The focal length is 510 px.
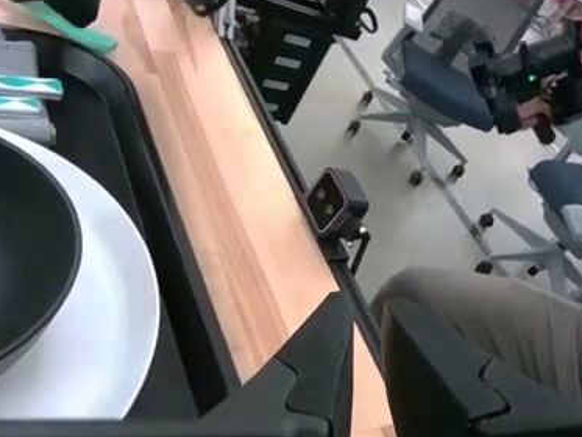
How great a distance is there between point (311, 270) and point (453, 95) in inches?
90.63

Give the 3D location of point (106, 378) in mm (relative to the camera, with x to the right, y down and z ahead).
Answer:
(-98, 86, 274)

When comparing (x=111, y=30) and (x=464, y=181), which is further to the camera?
(x=464, y=181)

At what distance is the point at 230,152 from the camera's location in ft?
1.603

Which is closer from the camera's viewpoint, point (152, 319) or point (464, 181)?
point (152, 319)

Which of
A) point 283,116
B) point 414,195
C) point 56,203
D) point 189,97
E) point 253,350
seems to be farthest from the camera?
point 414,195

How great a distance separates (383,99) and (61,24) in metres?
2.651

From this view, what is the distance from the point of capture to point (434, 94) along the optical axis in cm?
247.8

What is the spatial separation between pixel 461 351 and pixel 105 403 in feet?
0.766

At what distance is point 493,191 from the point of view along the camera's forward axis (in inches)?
117.45

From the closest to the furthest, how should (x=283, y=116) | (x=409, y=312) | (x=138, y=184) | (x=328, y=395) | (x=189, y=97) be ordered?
(x=328, y=395)
(x=409, y=312)
(x=138, y=184)
(x=189, y=97)
(x=283, y=116)

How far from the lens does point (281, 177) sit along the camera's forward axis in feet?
1.637

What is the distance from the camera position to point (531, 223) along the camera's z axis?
9.539 feet

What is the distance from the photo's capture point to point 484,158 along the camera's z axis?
3259 millimetres

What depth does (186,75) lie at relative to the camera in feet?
1.799

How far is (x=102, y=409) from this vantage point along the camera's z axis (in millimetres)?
259

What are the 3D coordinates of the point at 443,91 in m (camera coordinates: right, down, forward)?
(0.764, -0.633, 2.477)

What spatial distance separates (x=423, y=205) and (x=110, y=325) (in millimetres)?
2329

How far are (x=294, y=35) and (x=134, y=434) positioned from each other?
2.768ft

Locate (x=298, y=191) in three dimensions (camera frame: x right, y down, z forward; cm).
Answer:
(0.8, -2.6, 49.2)

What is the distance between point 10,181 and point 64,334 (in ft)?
0.297

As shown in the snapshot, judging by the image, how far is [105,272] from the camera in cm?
31.7

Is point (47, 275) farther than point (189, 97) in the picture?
No
